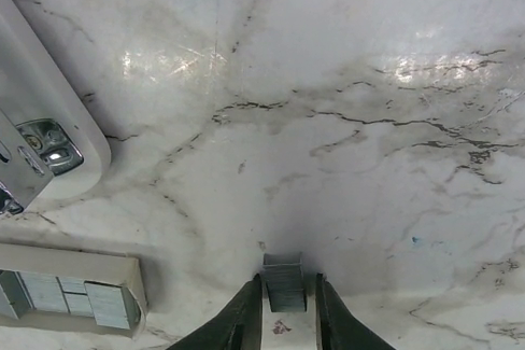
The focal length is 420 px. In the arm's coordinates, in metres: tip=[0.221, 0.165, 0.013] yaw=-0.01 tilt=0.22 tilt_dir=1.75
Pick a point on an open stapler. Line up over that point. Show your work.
Open stapler: at (24, 135)
Going straight down, the gripper lands at: (289, 289)
Gap right in the picture ≈ -0.059 m
Gap up in the picture ≈ 0.066 m
Picture right, in the arm's axes = (cos(yaw), sin(yaw)) = (cos(-0.01), sin(-0.01)) = (1.000, -0.010)
Picture up, in the arm's axes = (-sin(yaw), cos(yaw)) = (0.010, 1.000)
Move = gap right × picture right + gap up × picture up = -0.059 × (1.000, -0.010) + 0.066 × (0.010, 1.000) = (-0.058, 0.067) m
New position = tip + move = (0.221, 0.165) + (-0.058, 0.067) = (0.163, 0.232) m
Length of the move = √((-0.058)² + 0.067²) = 0.089 m
Lined up before moving (within 0.02 m)? 0.089 ≥ 0.02, so no
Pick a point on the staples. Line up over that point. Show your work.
Staples: at (283, 271)
Going straight down, the gripper lands at: (289, 289)
Gap right in the picture ≈ -0.002 m
Gap up in the picture ≈ 0.011 m
Picture right, in the arm's axes = (cos(yaw), sin(yaw)) = (cos(-0.01), sin(-0.01)) = (1.000, -0.010)
Picture up, in the arm's axes = (-sin(yaw), cos(yaw)) = (0.010, 1.000)
Move = gap right × picture right + gap up × picture up = -0.002 × (1.000, -0.010) + 0.011 × (0.010, 1.000) = (-0.002, 0.011) m
New position = tip + move = (0.221, 0.165) + (-0.002, 0.011) = (0.219, 0.176) m
Length of the move = √((-0.002)² + 0.011²) = 0.011 m
Lined up before moving (within 0.02 m)? 0.011 < 0.02, so yes
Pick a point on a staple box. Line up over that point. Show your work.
Staple box: at (51, 285)
Going straight down, the gripper lands at: (289, 289)
Gap right in the picture ≈ -0.082 m
Gap up in the picture ≈ 0.005 m
Picture right, in the arm's axes = (cos(yaw), sin(yaw)) = (cos(-0.01), sin(-0.01)) = (1.000, -0.010)
Picture up, in the arm's axes = (-sin(yaw), cos(yaw)) = (0.010, 1.000)
Move = gap right × picture right + gap up × picture up = -0.082 × (1.000, -0.010) + 0.005 × (0.010, 1.000) = (-0.082, 0.006) m
New position = tip + move = (0.221, 0.165) + (-0.082, 0.006) = (0.139, 0.171) m
Length of the move = √((-0.082)² + 0.006²) = 0.082 m
Lined up before moving (within 0.02 m)? 0.082 ≥ 0.02, so no
